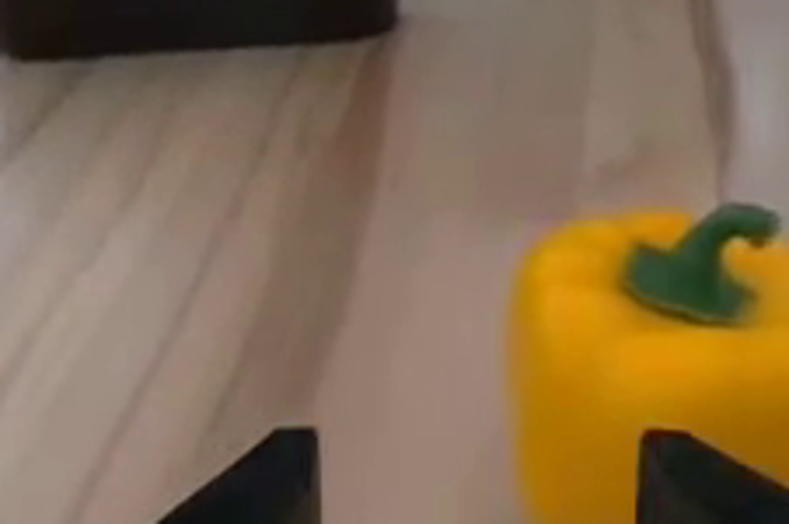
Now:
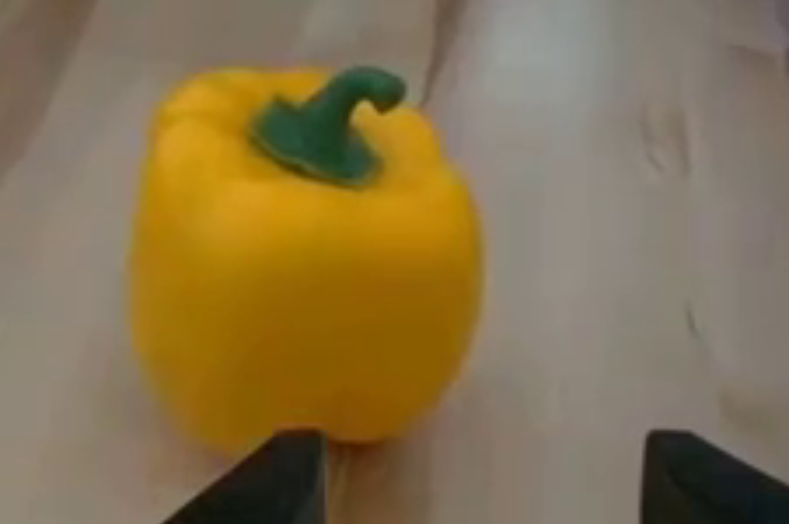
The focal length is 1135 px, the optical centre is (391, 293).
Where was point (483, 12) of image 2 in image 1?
[755, 104]
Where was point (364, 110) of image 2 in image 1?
[737, 246]
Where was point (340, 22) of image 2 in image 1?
[615, 137]
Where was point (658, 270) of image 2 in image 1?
out of view
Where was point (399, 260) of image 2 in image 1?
out of view
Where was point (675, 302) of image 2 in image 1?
out of view
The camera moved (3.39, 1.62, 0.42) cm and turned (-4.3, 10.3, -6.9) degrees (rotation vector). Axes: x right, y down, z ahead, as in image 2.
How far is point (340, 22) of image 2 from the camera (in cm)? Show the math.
Same point in image 1: (615, 137)
Lens distortion: small
Without the rotation = (615, 137) rotated by (4.3, -10.3, 6.9) degrees = (432, 69)
Parallax in x = 432 - 340 = 92 px
Pixels from centre = 432 - 391 = 41 px
Depth = (focal length * move right - pixels from centre * move ahead) / parallax = (1135 * 3.39 - 41 * 0.42) / 92 = (3847.65 - 17.22) / 92 = 3830.43 / 92 = 41.6 cm
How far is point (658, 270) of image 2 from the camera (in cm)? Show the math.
Same point in image 1: out of view, so can't triangulate
Estimated depth ~ 33.5 cm
